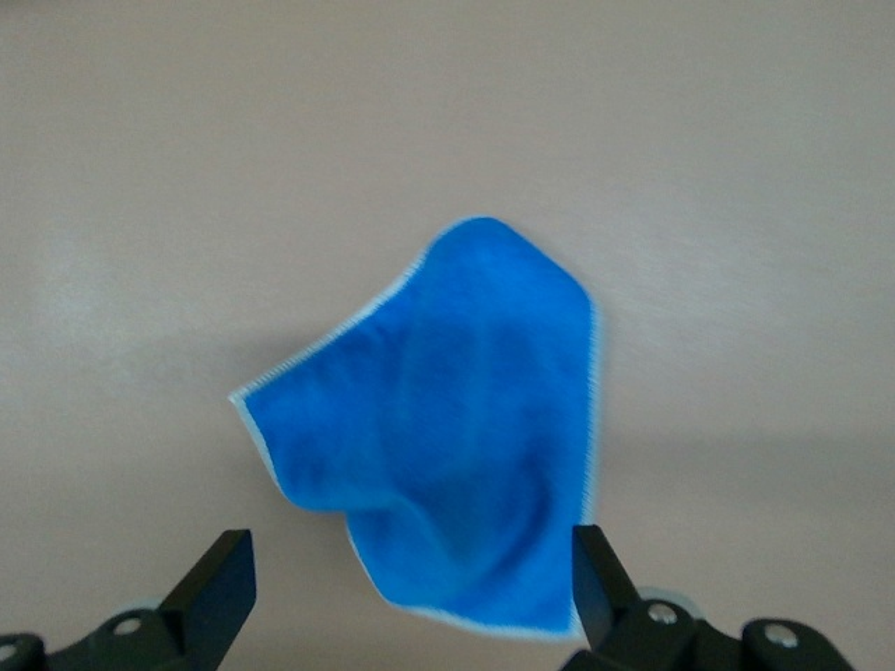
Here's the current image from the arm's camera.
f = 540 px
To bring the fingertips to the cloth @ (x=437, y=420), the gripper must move 0.2in to the right, 0.1in up and 4.7in forward.
